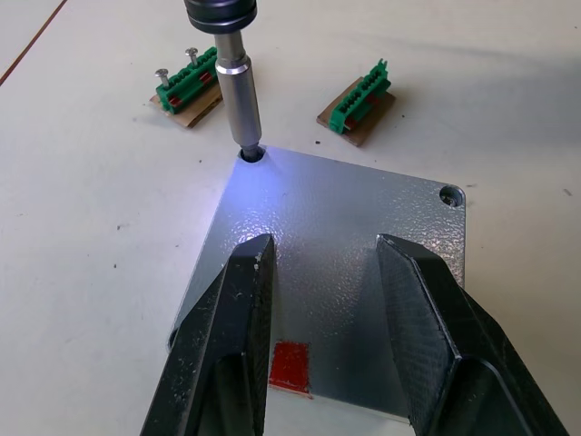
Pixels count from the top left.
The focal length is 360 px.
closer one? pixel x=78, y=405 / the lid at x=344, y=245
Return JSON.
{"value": "lid at x=344, y=245"}
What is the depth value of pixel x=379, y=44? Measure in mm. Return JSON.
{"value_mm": 234}
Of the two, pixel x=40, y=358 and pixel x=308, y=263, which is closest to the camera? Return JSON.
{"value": "pixel x=308, y=263"}
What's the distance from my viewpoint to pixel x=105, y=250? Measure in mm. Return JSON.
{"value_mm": 161}
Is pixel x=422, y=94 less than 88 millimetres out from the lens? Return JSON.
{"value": false}
